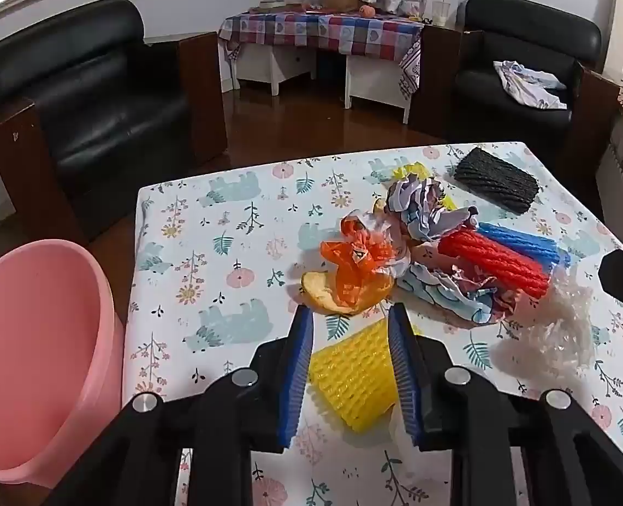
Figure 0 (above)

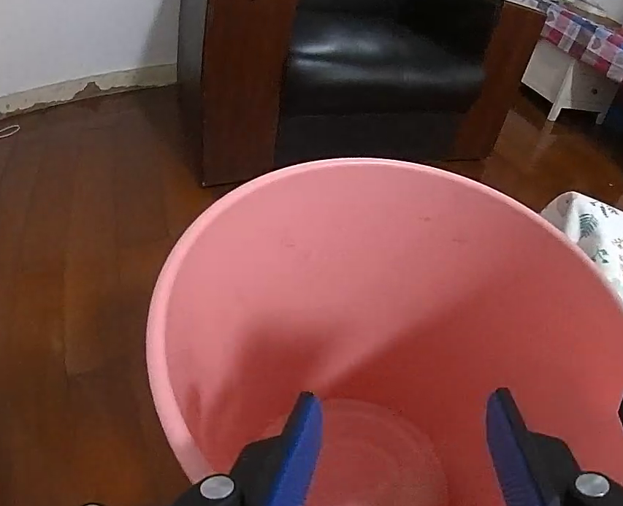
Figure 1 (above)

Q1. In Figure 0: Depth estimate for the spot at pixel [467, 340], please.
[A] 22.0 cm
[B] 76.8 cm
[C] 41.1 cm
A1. A

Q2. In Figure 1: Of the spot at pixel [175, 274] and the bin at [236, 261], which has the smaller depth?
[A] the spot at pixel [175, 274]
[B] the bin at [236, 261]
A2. A

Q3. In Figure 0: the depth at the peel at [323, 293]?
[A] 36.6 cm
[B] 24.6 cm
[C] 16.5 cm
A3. B

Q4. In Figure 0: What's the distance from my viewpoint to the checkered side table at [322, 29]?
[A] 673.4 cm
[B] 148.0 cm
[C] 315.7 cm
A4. B

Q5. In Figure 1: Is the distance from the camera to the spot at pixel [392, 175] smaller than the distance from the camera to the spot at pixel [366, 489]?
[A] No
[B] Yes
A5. B

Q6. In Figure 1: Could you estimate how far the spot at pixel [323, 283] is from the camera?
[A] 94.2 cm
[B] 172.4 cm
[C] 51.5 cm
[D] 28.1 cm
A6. D

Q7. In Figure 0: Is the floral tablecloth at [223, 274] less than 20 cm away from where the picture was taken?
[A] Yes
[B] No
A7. B

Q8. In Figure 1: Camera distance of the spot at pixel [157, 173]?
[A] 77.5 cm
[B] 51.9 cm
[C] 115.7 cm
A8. C

